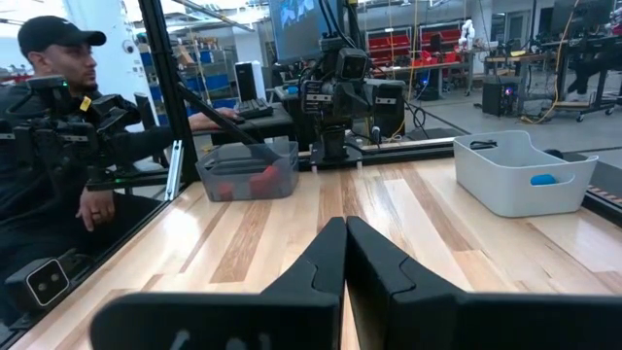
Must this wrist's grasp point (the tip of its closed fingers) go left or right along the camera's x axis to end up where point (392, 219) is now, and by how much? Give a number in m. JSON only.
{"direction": "right", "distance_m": 0.113}

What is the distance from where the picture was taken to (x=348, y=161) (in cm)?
74.4

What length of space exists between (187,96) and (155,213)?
0.280 meters

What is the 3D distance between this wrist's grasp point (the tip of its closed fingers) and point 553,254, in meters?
0.393

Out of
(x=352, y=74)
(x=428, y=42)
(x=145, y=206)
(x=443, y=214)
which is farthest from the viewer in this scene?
(x=428, y=42)

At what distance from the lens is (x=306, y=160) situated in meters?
0.778

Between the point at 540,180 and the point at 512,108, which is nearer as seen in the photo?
the point at 540,180

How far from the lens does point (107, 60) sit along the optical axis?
341.6cm

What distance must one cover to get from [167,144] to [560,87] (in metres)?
4.576

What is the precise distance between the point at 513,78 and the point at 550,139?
3.803 ft

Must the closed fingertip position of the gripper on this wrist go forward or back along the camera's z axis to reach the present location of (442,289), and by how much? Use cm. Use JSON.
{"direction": "back", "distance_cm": 4.9}

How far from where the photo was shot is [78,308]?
14.91 inches

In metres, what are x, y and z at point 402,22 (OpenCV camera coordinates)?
(1.122, -1.975, 4.014)

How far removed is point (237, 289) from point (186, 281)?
0.255ft

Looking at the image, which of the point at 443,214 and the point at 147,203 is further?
the point at 147,203

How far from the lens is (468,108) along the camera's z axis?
4543 millimetres

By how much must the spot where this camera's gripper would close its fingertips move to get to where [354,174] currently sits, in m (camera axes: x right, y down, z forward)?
(0.078, -0.026, 0.601)

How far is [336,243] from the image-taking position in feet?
0.269

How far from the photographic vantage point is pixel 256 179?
0.616m

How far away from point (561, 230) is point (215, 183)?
573 millimetres

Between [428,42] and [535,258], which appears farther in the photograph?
[428,42]

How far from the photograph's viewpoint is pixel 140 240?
52.4cm

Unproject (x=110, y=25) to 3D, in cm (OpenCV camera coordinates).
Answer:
(-222.3, -164.9, 339.9)

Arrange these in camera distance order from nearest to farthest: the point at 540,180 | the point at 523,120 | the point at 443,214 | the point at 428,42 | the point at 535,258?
the point at 535,258, the point at 540,180, the point at 443,214, the point at 523,120, the point at 428,42

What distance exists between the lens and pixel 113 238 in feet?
1.946

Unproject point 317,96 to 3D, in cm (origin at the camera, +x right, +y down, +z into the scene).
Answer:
(0.4, -14.6, 57.2)

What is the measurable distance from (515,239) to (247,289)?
352 millimetres
